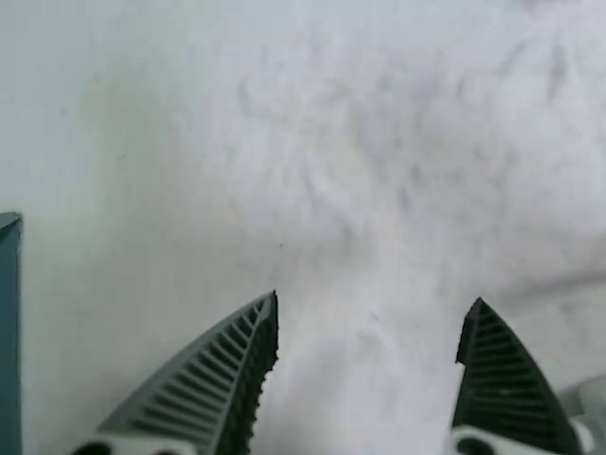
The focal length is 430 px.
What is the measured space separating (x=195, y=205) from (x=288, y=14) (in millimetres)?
97

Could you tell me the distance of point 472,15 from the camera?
0.18m

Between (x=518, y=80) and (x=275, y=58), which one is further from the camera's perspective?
(x=275, y=58)

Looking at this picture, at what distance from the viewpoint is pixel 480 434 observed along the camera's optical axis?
0.239 feet

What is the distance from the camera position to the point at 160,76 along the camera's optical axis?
20.6 centimetres

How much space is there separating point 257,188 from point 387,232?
61 mm

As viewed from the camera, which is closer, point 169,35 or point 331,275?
point 331,275

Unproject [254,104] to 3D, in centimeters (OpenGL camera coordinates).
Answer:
(-2.3, 5.6, -19.6)

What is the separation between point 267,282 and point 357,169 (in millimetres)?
62

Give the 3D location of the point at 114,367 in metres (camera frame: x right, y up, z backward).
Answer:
(-0.085, -0.062, -0.191)

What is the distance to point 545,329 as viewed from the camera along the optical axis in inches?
6.44

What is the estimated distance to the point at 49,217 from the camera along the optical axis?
20.7 centimetres

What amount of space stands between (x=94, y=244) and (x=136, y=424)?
0.14m

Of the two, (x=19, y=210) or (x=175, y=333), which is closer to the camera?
(x=175, y=333)

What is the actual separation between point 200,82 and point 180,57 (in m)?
0.02

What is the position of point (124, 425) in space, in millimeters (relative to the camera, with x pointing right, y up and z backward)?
(-33, -36, -79)

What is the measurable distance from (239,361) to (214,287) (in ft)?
0.31

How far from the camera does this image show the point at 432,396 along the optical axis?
6.59 inches

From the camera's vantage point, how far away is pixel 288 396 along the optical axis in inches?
6.97

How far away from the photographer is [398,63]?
0.19m

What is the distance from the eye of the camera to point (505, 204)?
17.2cm
